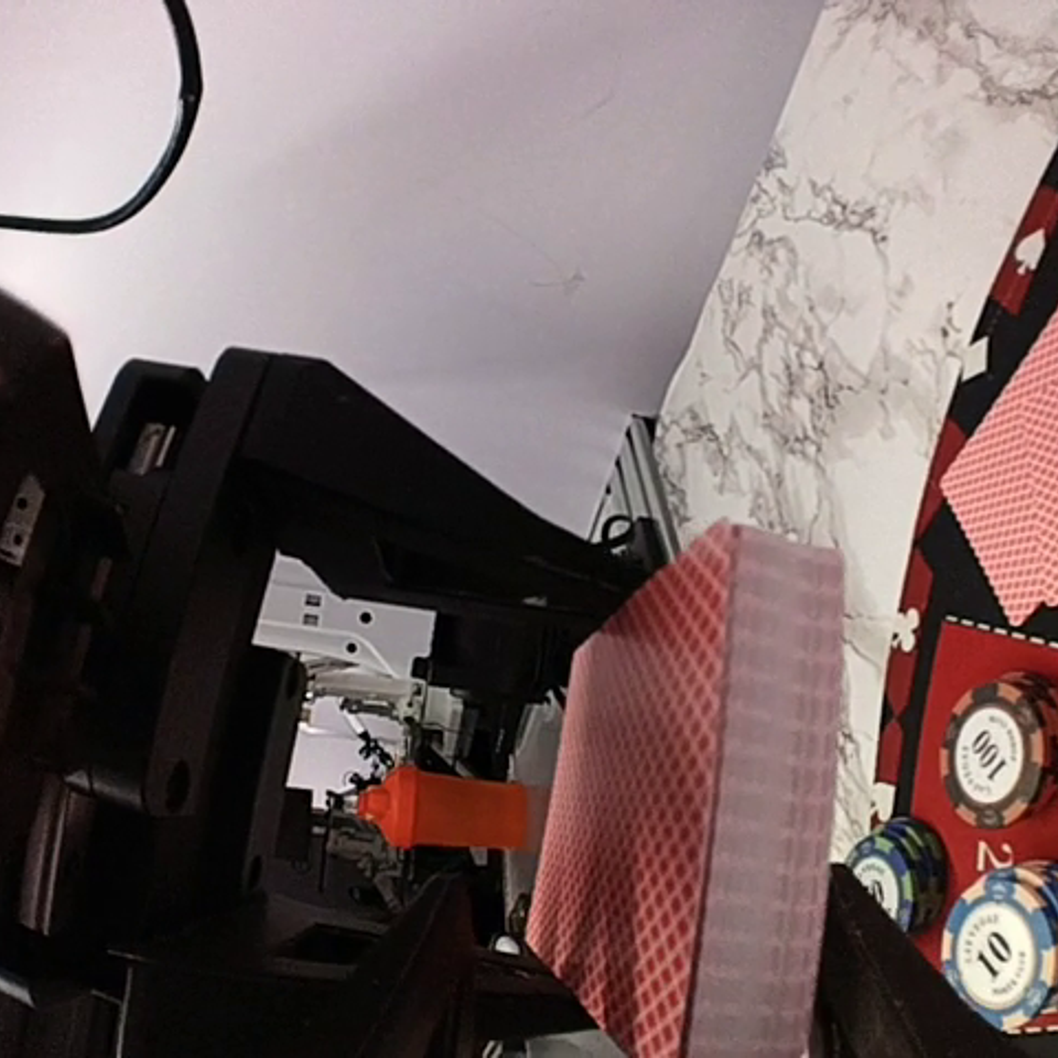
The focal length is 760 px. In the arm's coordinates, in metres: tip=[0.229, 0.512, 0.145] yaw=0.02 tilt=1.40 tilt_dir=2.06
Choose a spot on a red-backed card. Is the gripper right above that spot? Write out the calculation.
Red-backed card: at (686, 843)
Spot straight below the gripper: (640, 908)
Gap right in the picture ≈ 0.026 m
Gap up in the picture ≈ 0.004 m
Picture right, in the arm's axes = (cos(yaw), sin(yaw)) = (cos(0.02), sin(0.02)) = (1.000, 0.020)
Picture up, in the arm's axes = (-sin(yaw), cos(yaw)) = (-0.020, 1.000)
Move = gap right × picture right + gap up × picture up = 0.026 × (1.000, 0.020) + 0.004 × (-0.020, 1.000) = (0.026, 0.005) m
Goal = tip + move = (0.229, 0.512) + (0.026, 0.005) = (0.255, 0.517) m
Distance to move = √(0.026² + 0.005²) = 0.026 m
Lined up (within 0.02 m)? 0.026 ≥ 0.02, so no
